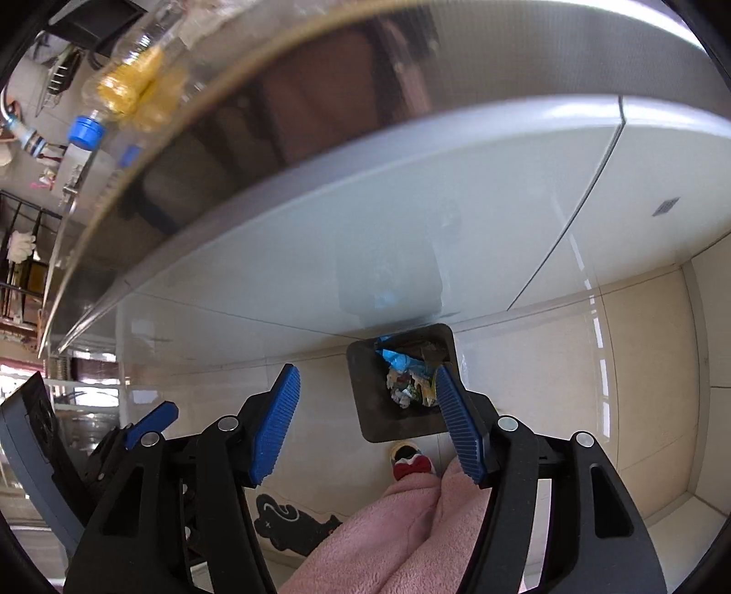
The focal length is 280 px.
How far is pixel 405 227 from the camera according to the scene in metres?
0.174

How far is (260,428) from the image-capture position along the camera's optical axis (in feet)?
0.245

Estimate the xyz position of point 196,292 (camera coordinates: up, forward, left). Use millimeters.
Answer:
(7, 223, 153)

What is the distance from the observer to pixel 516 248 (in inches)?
9.41

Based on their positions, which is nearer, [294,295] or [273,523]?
[294,295]

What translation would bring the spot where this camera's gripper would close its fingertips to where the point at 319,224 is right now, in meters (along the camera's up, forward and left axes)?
(0.080, 0.025, 0.027)

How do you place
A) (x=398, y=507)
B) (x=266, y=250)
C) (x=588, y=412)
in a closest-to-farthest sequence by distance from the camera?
(x=266, y=250), (x=398, y=507), (x=588, y=412)

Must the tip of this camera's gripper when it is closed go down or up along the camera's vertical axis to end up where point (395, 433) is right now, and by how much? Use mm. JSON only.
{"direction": "down", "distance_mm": 216}

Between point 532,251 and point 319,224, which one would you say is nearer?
point 319,224

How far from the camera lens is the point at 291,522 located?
2.738ft

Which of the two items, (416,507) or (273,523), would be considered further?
(273,523)

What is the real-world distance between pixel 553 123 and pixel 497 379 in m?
0.741

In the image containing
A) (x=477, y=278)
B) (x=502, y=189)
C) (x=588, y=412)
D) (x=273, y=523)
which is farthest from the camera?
(x=273, y=523)

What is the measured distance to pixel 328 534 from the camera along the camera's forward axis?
77.6 centimetres

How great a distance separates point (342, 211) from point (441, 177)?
0.178ft

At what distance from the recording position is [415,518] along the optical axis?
18.00 inches

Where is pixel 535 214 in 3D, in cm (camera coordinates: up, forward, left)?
(6.3, 17.2, -12.5)

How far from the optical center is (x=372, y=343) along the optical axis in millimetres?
614

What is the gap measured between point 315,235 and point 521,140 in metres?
0.127

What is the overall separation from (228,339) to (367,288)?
32.9 centimetres

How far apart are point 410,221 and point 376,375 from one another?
490mm

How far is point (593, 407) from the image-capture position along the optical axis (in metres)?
0.573

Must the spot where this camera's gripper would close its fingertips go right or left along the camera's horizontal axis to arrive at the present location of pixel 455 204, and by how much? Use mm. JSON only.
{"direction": "right", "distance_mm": 52}

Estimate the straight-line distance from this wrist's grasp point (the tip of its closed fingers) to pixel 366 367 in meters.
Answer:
0.458

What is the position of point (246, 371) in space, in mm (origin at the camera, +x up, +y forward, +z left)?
(-279, 1010, 467)

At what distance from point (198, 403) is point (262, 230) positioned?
128.5 centimetres

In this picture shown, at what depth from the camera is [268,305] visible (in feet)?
0.986
